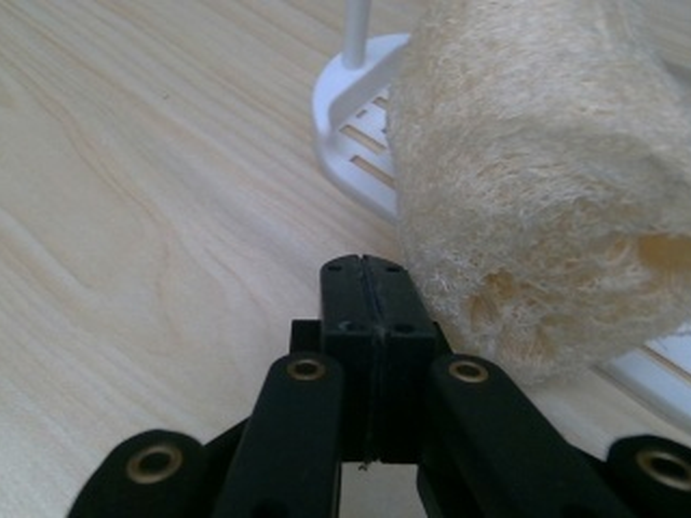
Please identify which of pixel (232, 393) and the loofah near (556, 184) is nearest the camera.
the loofah near (556, 184)

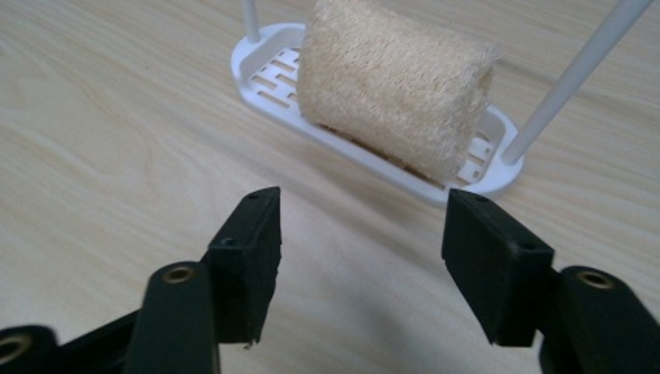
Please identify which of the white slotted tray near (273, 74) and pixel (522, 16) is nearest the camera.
the white slotted tray near (273, 74)

